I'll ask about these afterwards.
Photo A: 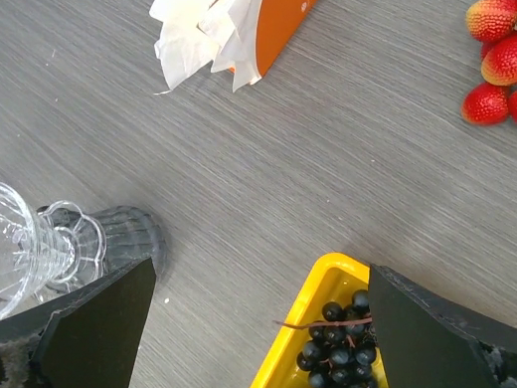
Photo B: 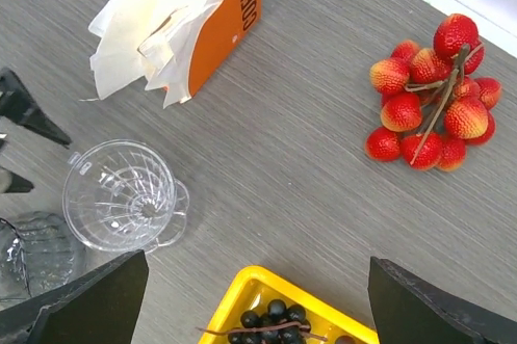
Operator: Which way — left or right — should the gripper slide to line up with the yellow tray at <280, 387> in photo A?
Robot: Right.
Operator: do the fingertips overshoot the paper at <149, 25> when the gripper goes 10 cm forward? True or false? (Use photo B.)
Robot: False.
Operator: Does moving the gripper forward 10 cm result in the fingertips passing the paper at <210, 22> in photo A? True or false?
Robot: False.
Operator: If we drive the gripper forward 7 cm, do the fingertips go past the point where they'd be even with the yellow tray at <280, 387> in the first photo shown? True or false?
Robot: True.
